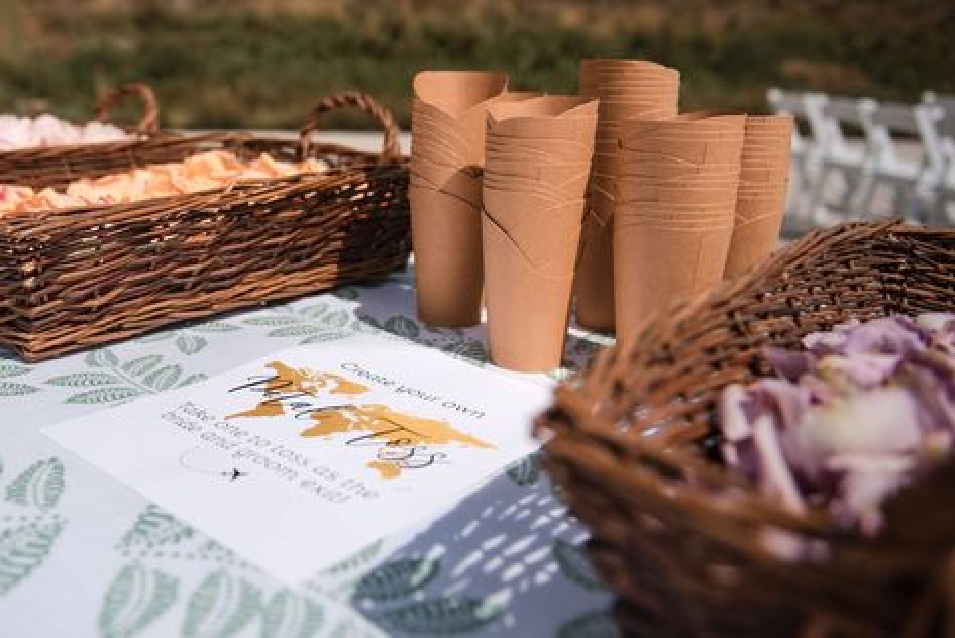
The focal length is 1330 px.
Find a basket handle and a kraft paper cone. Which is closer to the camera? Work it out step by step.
Basket handle: at (362, 105), depth ≈ 105.8 cm
Kraft paper cone: at (534, 225), depth ≈ 82.8 cm
Depths: 82.8 < 105.8
Closer to the camera: kraft paper cone
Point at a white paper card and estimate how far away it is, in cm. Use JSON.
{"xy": [315, 447], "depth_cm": 76.5}
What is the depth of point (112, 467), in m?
0.742
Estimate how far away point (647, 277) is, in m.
0.840
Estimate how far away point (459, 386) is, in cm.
85.0
